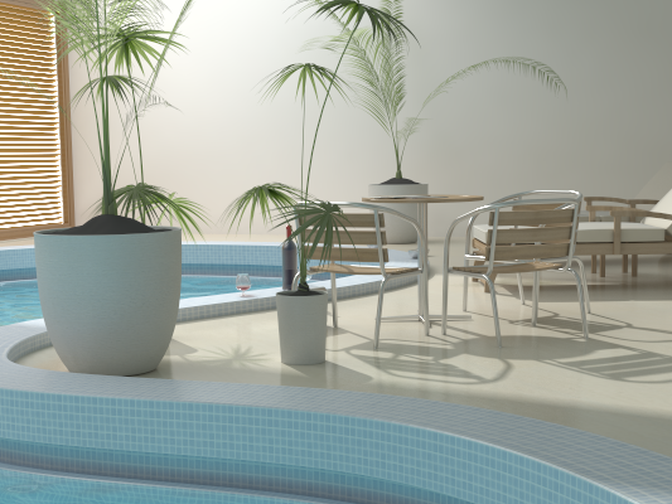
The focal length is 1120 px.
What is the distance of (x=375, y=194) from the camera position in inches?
477

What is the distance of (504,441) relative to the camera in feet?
11.3

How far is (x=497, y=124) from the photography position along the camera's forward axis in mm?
12764

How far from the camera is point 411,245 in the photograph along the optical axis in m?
12.0

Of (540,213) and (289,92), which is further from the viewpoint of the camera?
(289,92)

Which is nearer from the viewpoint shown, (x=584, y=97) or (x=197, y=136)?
(x=584, y=97)

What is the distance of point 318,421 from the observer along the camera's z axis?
3891 mm

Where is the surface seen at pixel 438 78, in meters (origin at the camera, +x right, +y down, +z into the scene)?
(1.18, -2.00, 12.97)

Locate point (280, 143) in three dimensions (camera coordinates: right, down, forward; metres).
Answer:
(-0.68, -1.34, 13.76)

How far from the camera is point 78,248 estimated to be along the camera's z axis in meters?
4.76

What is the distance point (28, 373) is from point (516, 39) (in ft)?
29.8

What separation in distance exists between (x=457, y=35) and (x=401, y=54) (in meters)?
0.69

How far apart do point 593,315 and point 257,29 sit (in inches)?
321

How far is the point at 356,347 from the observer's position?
565cm

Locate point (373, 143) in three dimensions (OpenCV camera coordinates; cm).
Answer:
(45, -129, 1332)

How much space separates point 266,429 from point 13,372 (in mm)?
1322

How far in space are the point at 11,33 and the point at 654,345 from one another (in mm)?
10726

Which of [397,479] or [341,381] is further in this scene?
[341,381]

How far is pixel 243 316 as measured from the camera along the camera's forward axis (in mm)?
6785

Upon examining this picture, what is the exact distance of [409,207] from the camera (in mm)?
12020

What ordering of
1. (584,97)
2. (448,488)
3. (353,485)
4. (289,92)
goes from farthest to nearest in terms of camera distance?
1. (289,92)
2. (584,97)
3. (353,485)
4. (448,488)

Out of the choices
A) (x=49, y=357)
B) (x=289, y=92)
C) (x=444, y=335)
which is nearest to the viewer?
(x=49, y=357)

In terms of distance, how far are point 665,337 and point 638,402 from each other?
1613 millimetres
